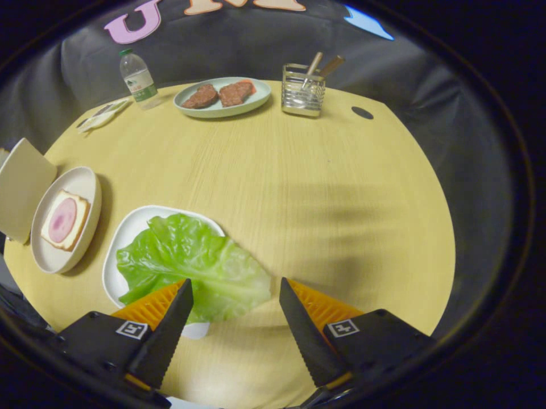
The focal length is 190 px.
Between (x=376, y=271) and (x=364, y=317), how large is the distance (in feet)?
0.44

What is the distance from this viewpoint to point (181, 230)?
168mm

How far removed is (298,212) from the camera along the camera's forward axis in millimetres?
216

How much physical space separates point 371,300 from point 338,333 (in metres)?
0.14

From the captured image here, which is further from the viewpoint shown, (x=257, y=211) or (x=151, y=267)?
(x=257, y=211)

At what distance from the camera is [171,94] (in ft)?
1.25

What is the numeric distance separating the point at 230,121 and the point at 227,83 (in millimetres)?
196

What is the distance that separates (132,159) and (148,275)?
23.4 centimetres

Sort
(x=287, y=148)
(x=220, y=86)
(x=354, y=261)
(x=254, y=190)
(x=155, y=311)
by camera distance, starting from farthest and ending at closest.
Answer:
(x=220, y=86) > (x=287, y=148) > (x=254, y=190) > (x=354, y=261) > (x=155, y=311)

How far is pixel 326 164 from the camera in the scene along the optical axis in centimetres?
26.2

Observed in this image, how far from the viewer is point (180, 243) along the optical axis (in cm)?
16.2

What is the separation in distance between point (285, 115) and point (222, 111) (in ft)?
0.40

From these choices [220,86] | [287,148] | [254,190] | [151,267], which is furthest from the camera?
[220,86]

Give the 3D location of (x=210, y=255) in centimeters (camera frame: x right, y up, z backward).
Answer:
(-5.7, -5.5, -16.1)

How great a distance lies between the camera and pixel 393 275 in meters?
0.18

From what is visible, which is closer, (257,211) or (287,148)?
(257,211)

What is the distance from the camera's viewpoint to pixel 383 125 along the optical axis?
35.8 cm

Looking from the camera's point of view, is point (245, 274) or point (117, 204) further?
point (117, 204)

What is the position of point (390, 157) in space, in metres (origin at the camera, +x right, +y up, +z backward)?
(0.228, 0.104, -0.295)

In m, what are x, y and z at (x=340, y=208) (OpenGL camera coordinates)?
(0.086, -0.005, -0.225)

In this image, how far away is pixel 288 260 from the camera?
7.28 inches

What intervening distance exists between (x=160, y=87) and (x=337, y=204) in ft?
2.44

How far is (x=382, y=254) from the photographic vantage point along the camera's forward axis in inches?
7.76
